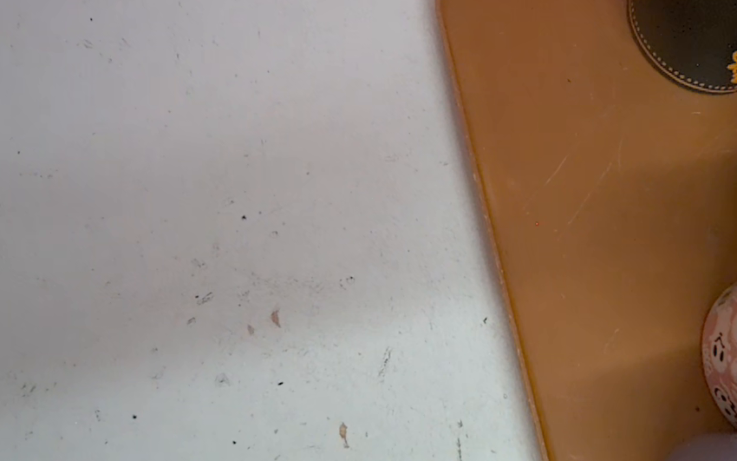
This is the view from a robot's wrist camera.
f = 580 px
How much distance separates the camera from the spot at pixel [684, 293]? In inches, please. Tell me briefly.
=> It's roughly 11.6 in from the lens.
What distance is the spot at pixel [564, 309] from the camera at? In inches, please. Tell me briefly.
=> Estimated at 11.8 in.
Depth of the spot at pixel [633, 405] from the viewer? In inches, please. Tell me briefly.
=> I'd estimate 11.2 in.
please estimate depth for the spot at pixel [444, 186]
In inches, please. Tell me briefly.
=> Roughly 12.8 in.
what is distance of the spot at pixel [446, 356] to the camera
In inches, please. Tell me briefly.
=> Looks like 11.9 in.
